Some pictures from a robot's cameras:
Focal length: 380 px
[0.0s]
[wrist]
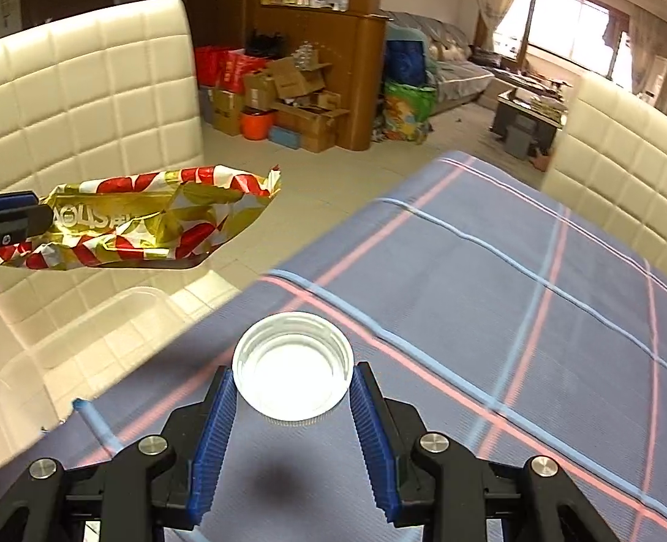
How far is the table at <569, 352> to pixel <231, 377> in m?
about 0.274 metres
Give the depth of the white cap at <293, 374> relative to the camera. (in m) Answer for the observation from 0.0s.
about 0.126 metres
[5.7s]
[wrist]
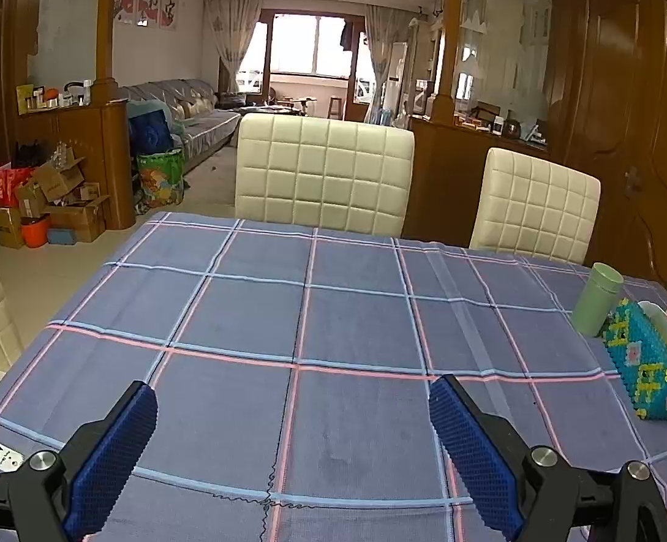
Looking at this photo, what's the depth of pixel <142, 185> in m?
about 2.493 metres
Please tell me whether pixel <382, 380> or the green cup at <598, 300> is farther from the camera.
the green cup at <598, 300>
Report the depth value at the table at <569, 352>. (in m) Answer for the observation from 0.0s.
about 0.261 metres
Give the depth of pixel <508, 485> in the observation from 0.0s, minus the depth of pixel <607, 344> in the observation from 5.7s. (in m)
-0.444 metres
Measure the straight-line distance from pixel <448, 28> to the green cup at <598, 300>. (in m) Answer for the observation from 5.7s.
about 1.851 metres
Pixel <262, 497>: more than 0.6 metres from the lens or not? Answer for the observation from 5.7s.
nope
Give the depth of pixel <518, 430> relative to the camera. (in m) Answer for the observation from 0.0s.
about 0.207 metres
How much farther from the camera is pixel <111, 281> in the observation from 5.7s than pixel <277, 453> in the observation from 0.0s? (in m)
0.317 metres
